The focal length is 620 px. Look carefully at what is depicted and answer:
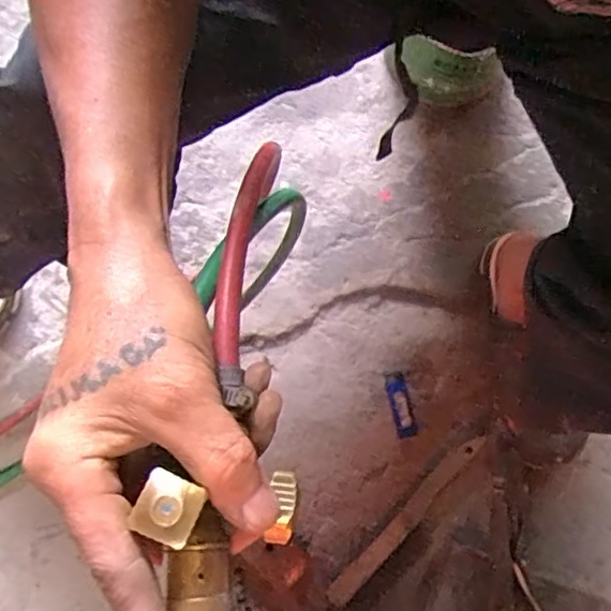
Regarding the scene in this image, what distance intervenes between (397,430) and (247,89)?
45.2 cm

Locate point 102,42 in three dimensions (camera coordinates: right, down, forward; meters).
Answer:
(-0.094, -0.121, 0.286)

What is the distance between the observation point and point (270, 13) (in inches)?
16.01

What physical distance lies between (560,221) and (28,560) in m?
0.742

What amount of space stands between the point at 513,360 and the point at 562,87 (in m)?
0.362

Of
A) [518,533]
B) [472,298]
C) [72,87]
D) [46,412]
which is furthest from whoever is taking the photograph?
[472,298]

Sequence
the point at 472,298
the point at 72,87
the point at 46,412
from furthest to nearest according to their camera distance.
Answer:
1. the point at 472,298
2. the point at 72,87
3. the point at 46,412

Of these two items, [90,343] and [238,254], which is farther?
[238,254]

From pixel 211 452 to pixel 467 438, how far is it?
54.0cm

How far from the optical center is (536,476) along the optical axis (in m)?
0.694

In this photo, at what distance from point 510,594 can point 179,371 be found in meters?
0.564

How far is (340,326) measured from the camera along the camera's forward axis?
2.491 feet

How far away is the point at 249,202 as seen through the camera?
0.330 metres

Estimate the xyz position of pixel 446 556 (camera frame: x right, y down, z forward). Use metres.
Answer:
(0.154, 0.274, 0.683)

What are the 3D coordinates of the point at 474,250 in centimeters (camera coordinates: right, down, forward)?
(21.1, -6.9, 77.3)

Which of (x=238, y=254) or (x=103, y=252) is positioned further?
(x=238, y=254)

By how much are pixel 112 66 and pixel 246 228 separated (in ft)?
0.320

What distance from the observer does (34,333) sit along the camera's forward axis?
0.744 metres

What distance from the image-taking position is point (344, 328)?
2.490 feet

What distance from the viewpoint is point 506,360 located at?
725 millimetres

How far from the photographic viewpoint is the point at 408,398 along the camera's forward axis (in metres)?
0.731

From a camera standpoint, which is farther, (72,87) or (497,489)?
(497,489)

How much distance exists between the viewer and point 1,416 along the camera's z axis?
73.3 centimetres
